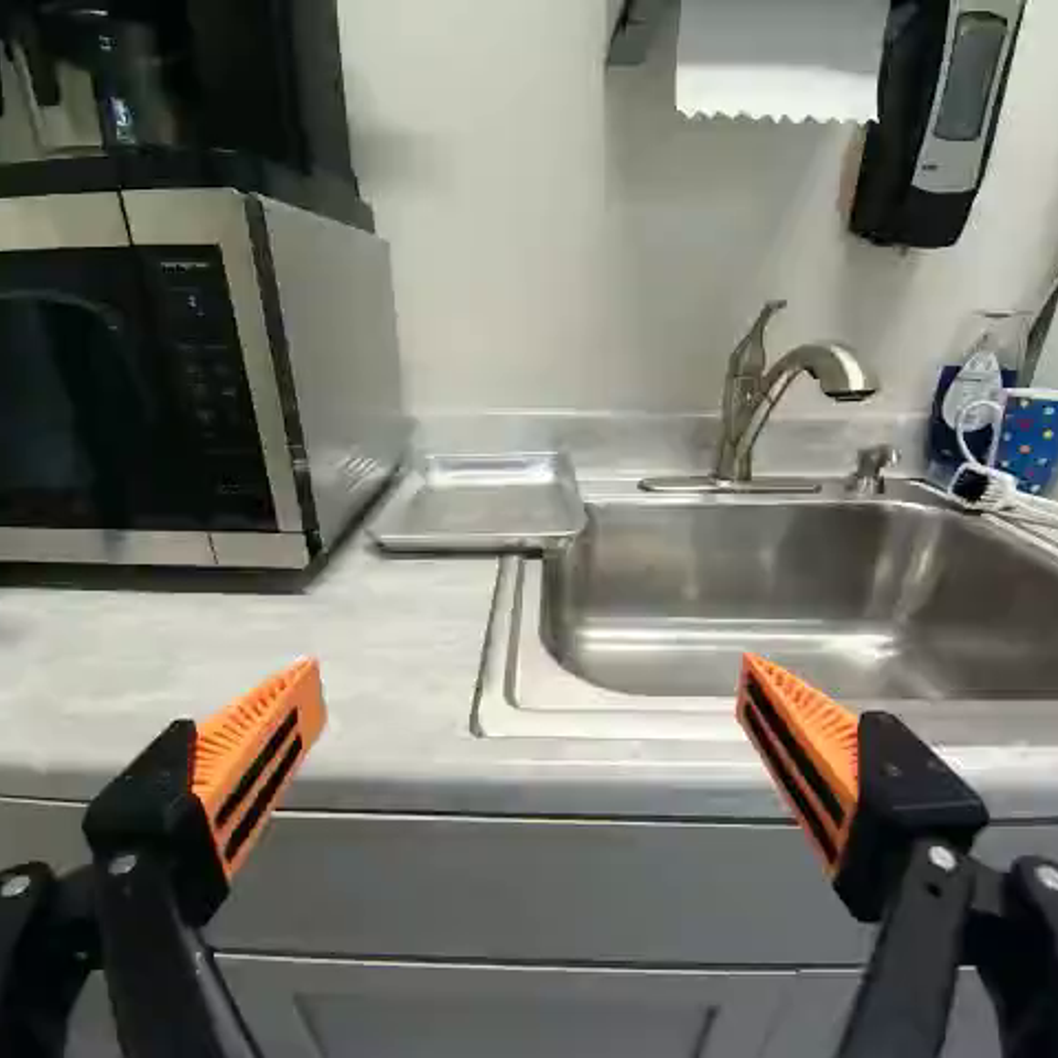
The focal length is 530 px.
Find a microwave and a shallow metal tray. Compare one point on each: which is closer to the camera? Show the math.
Microwave: pixel (168, 358), depth ≈ 40.1 cm
Shallow metal tray: pixel (512, 501), depth ≈ 69.6 cm
Compare the depths: 40.1 < 69.6
Answer: microwave
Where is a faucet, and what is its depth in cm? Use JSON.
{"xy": [752, 391], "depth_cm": 68.1}
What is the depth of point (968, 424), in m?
0.727
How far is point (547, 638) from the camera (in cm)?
44.6
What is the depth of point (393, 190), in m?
0.706
